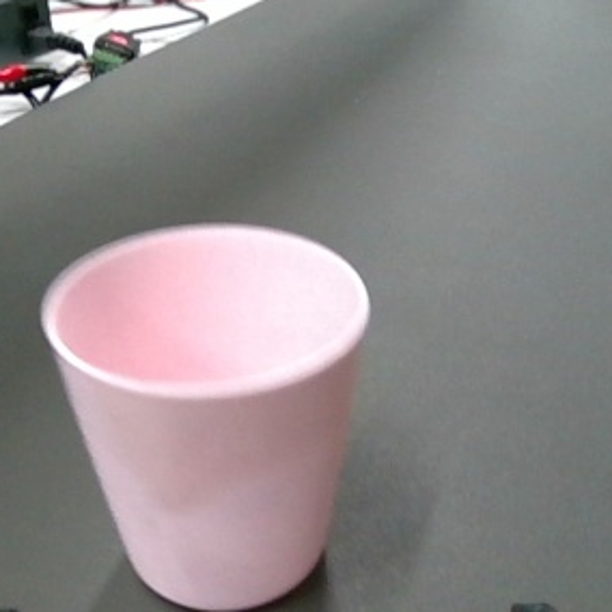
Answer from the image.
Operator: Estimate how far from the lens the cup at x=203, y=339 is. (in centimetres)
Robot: The camera is 23.8 cm from the cup at x=203, y=339.
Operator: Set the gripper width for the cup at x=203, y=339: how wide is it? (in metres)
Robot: roughly 0.066 m
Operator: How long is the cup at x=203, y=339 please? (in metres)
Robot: Somewhere around 0.100 m.
